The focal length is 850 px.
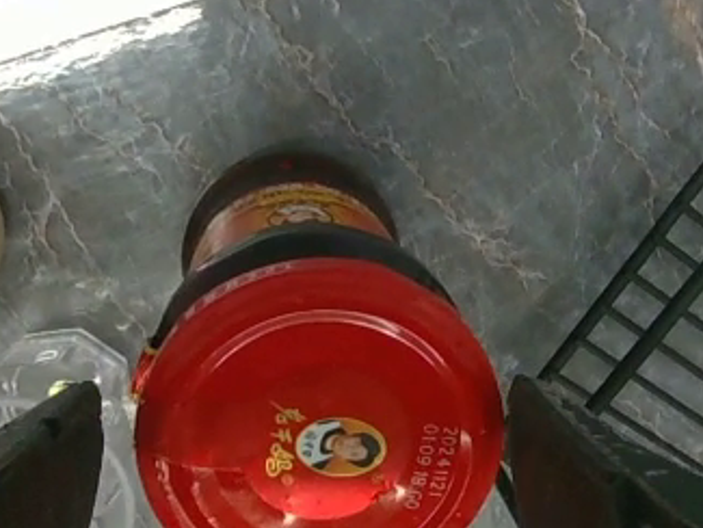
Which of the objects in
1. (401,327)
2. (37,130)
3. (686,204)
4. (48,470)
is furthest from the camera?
(686,204)

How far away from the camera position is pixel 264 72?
0.855 feet

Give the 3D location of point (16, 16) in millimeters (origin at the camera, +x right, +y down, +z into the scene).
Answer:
(-104, -77, 261)

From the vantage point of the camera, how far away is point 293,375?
0.472 ft

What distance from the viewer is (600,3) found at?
0.874 ft

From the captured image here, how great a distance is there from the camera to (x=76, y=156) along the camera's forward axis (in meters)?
0.26

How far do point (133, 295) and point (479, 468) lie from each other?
15.7cm

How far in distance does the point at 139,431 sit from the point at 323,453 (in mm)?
33

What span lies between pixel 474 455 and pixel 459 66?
5.89 inches

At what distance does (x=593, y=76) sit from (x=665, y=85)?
0.94 inches

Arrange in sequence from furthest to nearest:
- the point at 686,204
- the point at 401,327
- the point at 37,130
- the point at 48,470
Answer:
1. the point at 686,204
2. the point at 37,130
3. the point at 401,327
4. the point at 48,470

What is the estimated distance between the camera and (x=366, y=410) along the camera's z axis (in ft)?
0.48

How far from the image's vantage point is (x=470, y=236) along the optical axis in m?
0.28

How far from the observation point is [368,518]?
0.15m

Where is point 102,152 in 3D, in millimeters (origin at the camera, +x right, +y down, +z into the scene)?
(-77, -34, 262)

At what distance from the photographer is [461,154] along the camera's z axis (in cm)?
27.5

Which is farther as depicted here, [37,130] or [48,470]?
[37,130]

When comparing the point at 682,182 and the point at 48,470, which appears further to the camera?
the point at 682,182

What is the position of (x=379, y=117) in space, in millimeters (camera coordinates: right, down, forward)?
(9, -45, 268)

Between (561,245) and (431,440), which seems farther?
(561,245)

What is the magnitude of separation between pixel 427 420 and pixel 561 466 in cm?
3.4

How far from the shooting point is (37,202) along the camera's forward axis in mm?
264
